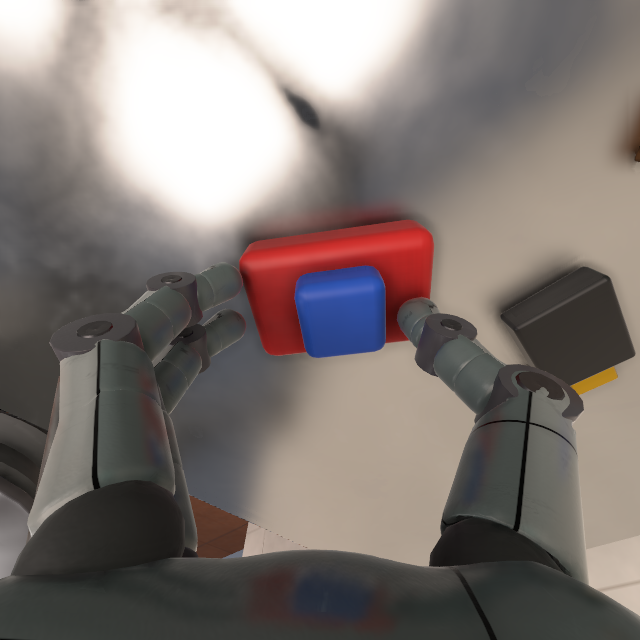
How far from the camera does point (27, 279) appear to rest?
156mm

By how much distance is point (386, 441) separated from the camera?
237mm

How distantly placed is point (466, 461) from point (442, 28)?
148 mm

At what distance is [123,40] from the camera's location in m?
0.10

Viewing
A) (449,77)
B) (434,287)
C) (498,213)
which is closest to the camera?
(449,77)

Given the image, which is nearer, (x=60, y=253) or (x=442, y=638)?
(x=442, y=638)

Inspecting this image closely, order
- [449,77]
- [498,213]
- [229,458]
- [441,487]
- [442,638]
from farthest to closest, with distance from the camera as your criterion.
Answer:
1. [441,487]
2. [229,458]
3. [498,213]
4. [449,77]
5. [442,638]

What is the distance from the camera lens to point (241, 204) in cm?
13.6

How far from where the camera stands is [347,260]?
4.76 inches

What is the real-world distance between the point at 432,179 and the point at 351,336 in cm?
8.4

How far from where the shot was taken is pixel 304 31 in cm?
10.5

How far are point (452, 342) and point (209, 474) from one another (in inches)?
10.27

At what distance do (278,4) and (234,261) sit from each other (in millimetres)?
102

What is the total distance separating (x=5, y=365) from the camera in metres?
0.19

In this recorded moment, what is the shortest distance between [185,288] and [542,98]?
0.16 metres

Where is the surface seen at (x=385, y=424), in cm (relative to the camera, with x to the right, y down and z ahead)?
(5.3, 8.5, 22.5)

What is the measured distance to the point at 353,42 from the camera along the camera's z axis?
0.11 metres

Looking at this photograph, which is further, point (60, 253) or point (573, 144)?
point (60, 253)

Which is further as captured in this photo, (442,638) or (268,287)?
(268,287)

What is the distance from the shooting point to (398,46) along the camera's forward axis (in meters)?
0.11

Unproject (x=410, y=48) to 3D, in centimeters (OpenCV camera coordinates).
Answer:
(3.5, -10.5, 10.7)

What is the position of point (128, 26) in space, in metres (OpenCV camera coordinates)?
(-0.071, -0.109, 0.103)

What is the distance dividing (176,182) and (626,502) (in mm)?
503
